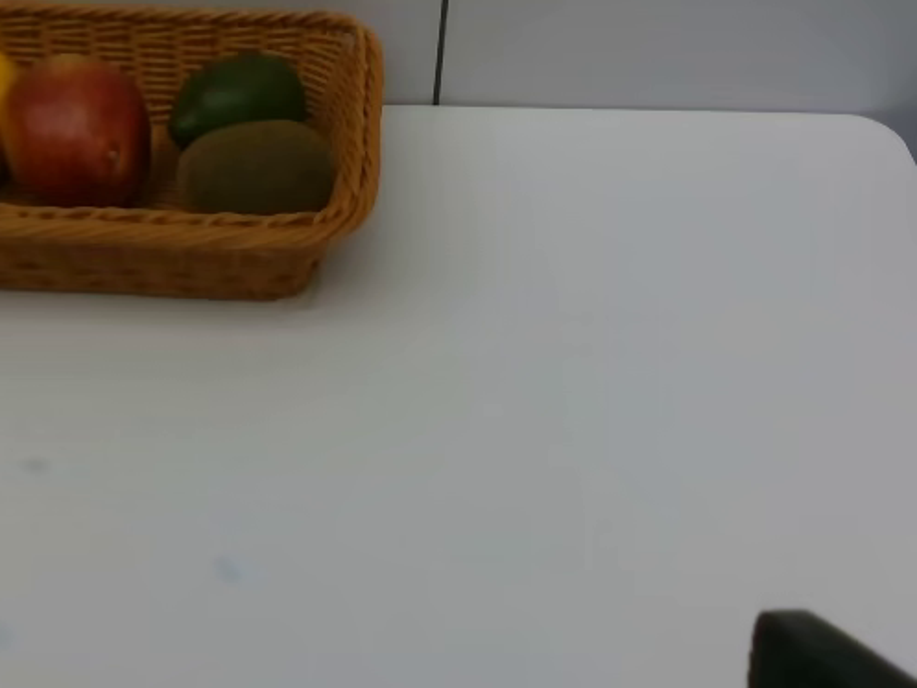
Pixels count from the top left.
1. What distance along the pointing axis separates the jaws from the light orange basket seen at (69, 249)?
15.8 in.
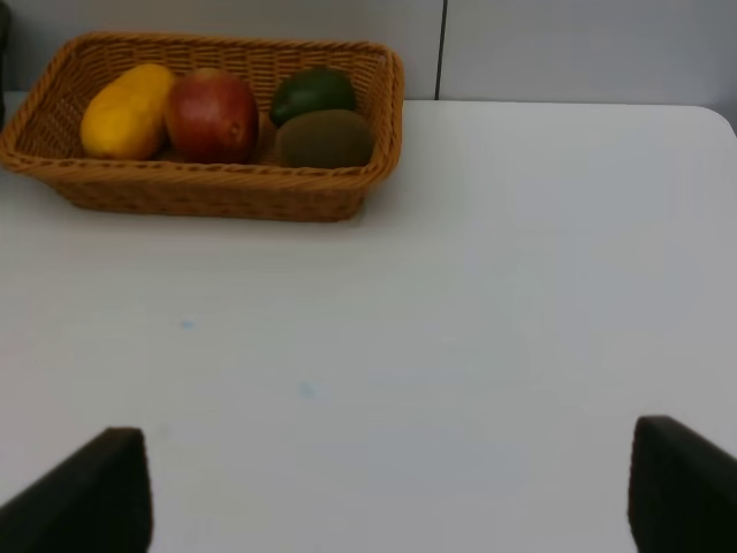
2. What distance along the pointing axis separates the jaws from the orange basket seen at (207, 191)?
15.9 in.
